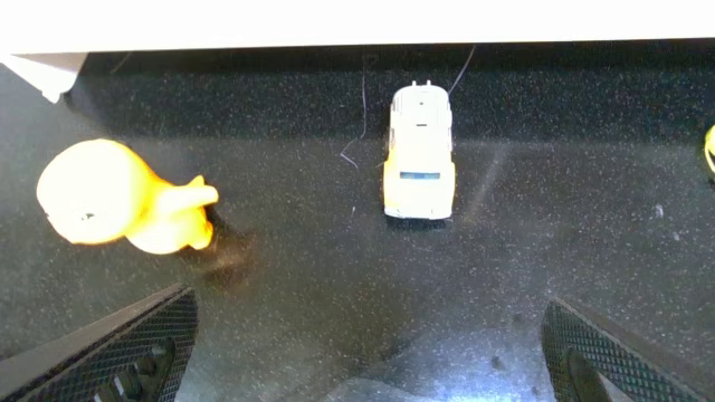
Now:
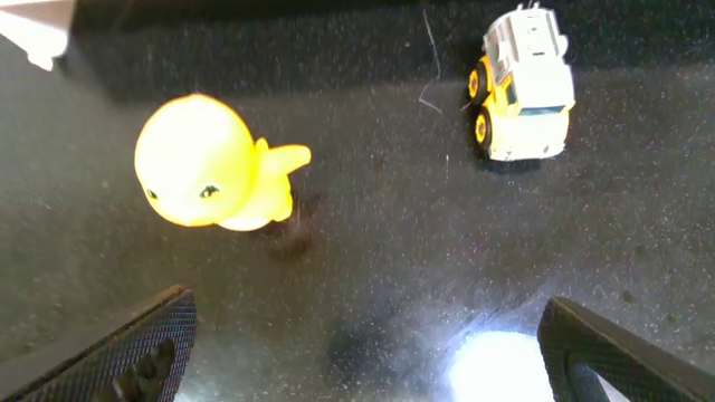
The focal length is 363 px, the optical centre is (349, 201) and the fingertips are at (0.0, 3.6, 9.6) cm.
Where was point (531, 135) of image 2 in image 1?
[416, 197]
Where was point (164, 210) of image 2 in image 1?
[58, 228]
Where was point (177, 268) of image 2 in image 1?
[106, 280]
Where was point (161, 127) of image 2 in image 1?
[64, 161]
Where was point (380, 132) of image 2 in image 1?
[300, 180]
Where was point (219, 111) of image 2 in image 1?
[115, 152]
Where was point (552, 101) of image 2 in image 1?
[427, 168]
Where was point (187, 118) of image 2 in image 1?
[87, 156]
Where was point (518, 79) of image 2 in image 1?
[399, 146]
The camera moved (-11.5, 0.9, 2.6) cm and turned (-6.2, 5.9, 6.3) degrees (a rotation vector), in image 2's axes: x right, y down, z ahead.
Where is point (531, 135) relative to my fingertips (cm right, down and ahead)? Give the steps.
In image 1: (416, 197)
Lens distortion: small
Without the rotation = (416, 197) rotated by (6.2, -5.9, -6.3) degrees = (375, 153)
Shift in x = 375 - 531 = -156 px
Pixels from centre = 375 - 349 = 26 px
Depth = (focal length × move right - pixels from centre × move ahead) / shift = (363 × (-11.5) - 26 × 2.6) / (-156) = (-4174.5 - 67.6) / (-156) = -4242.1 / (-156) = 27.2 cm
Right of the camera = (x - centre x) × depth / focal length = (531 - 349) × 27.2 / 363 = 13.6 cm
Down from the camera = (y - centre y) × depth / focal length = (135 - 201) × 27.2 / 363 = -4.9 cm
Offset = (right, down, depth) - fingertips = (13.6, -4.9, 27.2) - (0.0, 3.6, 9.6) = (13.6, -8.5, 17.6) cm
Would the fingertips close on that exact spot? no
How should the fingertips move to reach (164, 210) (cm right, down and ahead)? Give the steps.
In image 1: (58, 228)
Lens distortion: small
Without the rotation = (58, 228) rotated by (6.2, -5.9, -6.3) degrees = (-3, 226)
Shift in x = -3 - 164 = -167 px
Pixels from centre = -3 - 349 = -352 px
Depth = (focal length × move right - pixels from centre × move ahead) / shift = (363 × (-11.5) - (-352) × 2.6) / (-167) = (-4174.5 - (-915.2)) / (-167) = -3259.3 / (-167) = 19.5 cm
Right of the camera = (x - centre x) × depth / focal length = (164 - 349) × 19.5 / 363 = -9.9 cm
Down from the camera = (y - centre y) × depth / focal length = (210 - 201) × 19.5 / 363 = 0.5 cm
Offset = (right, down, depth) - fingertips = (-9.9, 0.5, 19.5) - (0.0, 3.6, 9.6) = (-9.9, -3.1, 9.9) cm
Would the fingertips close on that exact spot? no
